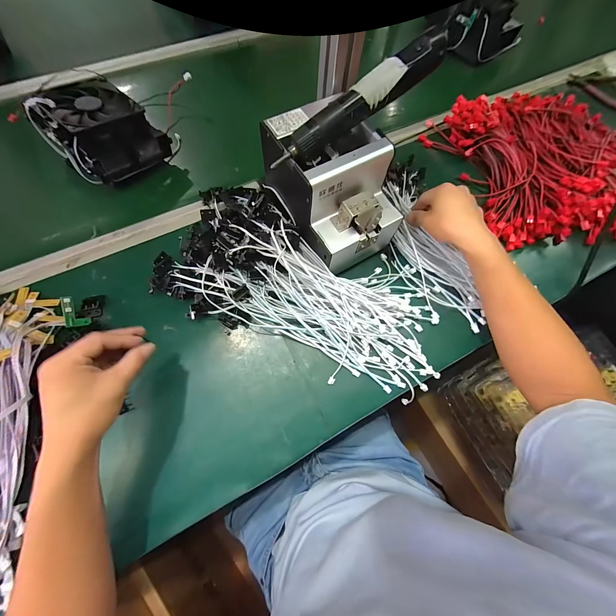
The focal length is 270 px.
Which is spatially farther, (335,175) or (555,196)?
(555,196)

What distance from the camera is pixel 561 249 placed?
1.499ft

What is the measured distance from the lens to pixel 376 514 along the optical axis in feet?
1.087

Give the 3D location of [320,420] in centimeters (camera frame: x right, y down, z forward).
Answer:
(1.7, 14.7, 34.9)

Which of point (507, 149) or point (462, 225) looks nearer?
point (462, 225)

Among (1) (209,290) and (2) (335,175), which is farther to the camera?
(1) (209,290)

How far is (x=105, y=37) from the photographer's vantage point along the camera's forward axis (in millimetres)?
788

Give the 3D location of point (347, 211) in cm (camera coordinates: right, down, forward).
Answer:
(5.1, -12.4, 34.3)

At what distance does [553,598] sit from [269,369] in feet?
0.996

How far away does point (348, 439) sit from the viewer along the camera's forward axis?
0.500m

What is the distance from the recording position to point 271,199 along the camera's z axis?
0.405m

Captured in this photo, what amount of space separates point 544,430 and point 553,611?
0.162 meters

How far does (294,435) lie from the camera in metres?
0.341

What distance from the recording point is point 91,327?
371mm

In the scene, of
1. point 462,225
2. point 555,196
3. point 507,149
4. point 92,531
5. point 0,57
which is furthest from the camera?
point 0,57

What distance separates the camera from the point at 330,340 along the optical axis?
37.4 cm

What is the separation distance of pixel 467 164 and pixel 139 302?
0.648 meters

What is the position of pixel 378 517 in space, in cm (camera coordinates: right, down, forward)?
(8.6, 25.6, 32.4)

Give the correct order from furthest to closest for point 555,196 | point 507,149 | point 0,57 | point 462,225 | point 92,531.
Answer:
point 0,57
point 507,149
point 555,196
point 462,225
point 92,531

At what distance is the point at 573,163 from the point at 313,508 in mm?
743

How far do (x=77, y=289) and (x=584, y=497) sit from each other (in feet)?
2.009

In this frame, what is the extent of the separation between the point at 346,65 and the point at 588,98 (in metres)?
0.647

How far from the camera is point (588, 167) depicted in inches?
18.27
